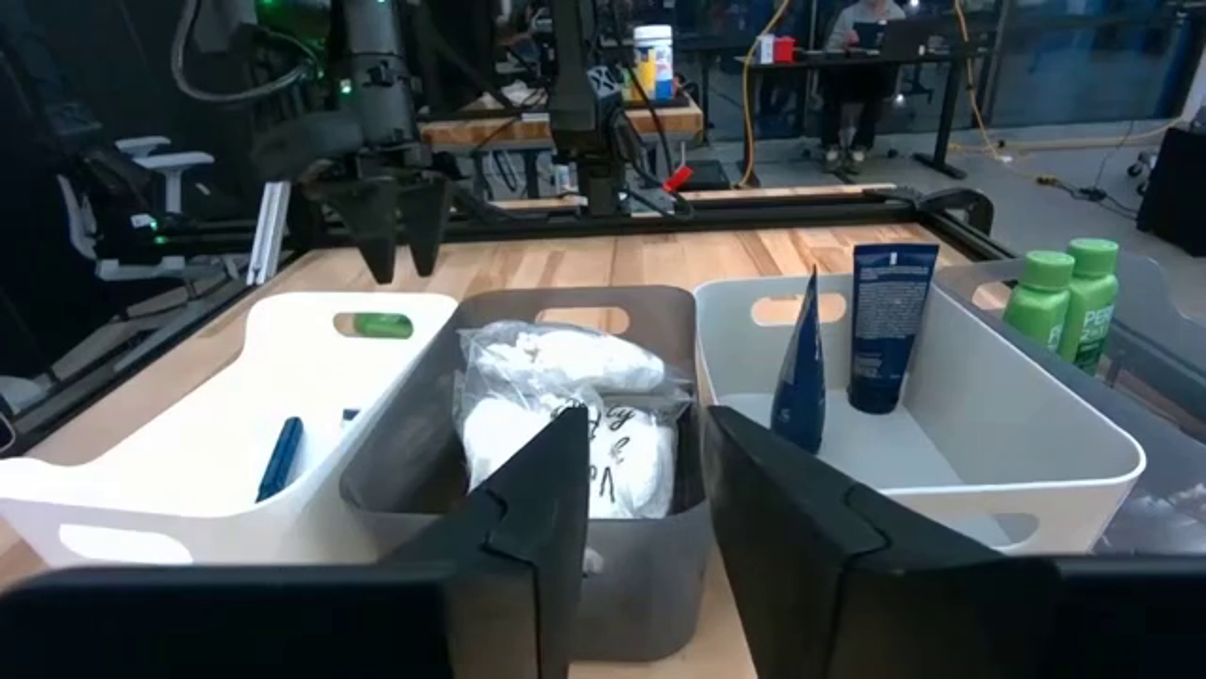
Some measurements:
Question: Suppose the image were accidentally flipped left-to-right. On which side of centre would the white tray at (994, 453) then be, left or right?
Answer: left

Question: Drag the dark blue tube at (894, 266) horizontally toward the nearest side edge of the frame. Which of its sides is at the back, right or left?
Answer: left

